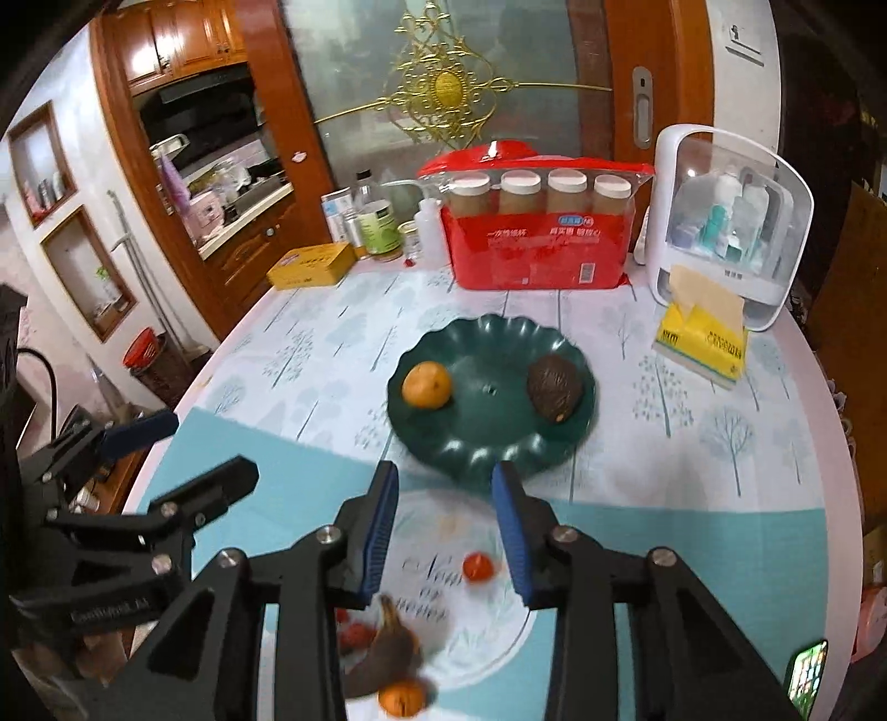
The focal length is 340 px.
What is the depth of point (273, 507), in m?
0.349
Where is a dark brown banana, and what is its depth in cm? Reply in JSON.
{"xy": [385, 649], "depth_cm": 19.6}
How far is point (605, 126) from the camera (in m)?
0.431
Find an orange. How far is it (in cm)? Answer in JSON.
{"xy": [427, 385], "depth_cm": 37.1}
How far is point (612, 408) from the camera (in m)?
0.364
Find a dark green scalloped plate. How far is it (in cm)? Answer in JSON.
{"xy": [488, 437], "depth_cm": 36.4}
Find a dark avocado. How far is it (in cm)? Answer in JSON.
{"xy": [554, 388], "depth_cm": 33.4}
